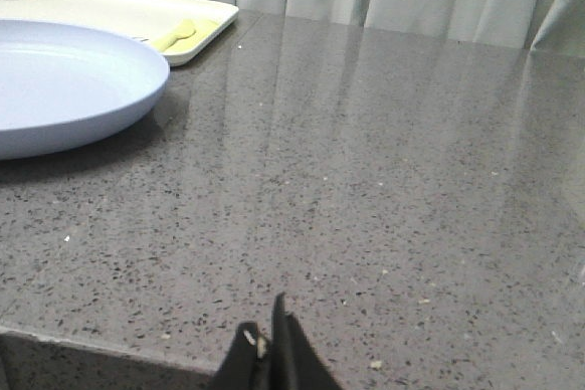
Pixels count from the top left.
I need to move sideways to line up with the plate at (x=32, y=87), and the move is 6.9 inches to the left.
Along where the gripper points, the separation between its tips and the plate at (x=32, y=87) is 11.3 inches.
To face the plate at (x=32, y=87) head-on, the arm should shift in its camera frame up.
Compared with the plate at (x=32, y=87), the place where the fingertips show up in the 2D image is lower.
